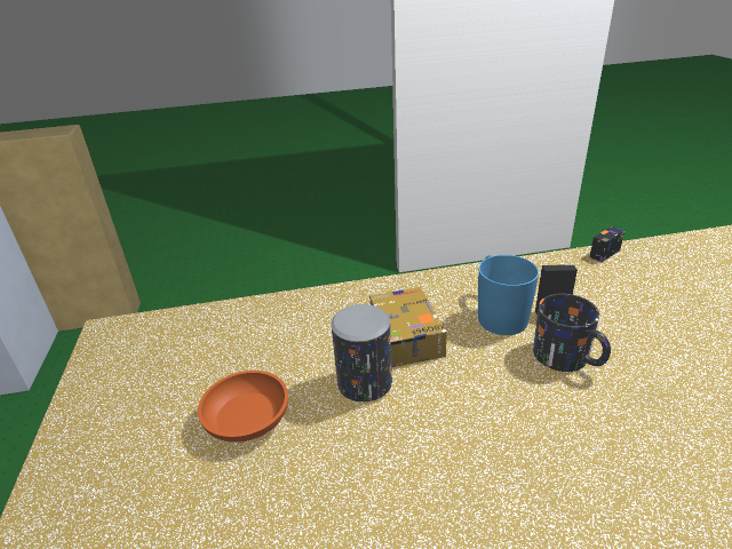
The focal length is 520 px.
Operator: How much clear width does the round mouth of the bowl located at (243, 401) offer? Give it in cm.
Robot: 10.3 cm
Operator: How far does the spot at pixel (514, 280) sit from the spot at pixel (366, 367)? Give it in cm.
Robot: 30.4 cm
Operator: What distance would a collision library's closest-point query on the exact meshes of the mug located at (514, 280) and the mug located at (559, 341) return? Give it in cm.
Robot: 2.3 cm
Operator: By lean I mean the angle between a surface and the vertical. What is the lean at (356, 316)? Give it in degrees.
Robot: 90 degrees
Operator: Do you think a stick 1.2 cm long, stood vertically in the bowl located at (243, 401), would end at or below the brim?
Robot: yes
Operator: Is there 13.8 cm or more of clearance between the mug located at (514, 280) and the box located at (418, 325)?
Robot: no
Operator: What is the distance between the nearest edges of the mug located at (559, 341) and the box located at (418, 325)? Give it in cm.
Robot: 12.3 cm
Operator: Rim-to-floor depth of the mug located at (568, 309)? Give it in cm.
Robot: 7.1 cm
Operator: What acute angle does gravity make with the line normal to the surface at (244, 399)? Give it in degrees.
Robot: 2 degrees
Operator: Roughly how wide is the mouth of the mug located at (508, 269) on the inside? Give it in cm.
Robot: 8.2 cm
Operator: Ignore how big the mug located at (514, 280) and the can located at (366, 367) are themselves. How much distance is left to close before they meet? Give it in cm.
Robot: 17.1 cm
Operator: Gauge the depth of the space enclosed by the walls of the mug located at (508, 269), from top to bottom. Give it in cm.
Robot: 9.0 cm
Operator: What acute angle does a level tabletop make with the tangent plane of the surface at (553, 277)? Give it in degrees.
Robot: 90 degrees
